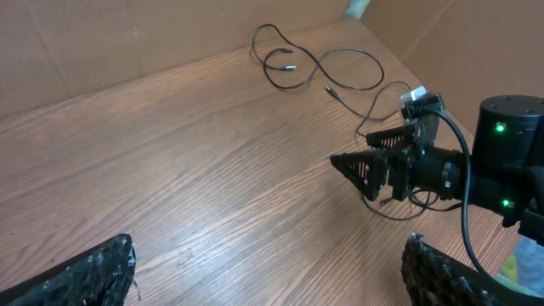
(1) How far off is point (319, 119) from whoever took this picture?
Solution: ~0.70 metres
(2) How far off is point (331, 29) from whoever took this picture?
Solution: ~0.90 metres
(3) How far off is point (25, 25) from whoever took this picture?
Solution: ~0.42 metres
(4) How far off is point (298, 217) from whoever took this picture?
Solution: ~0.56 metres
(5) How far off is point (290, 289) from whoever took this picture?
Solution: ~0.49 metres
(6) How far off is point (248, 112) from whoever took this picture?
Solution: ~0.66 metres
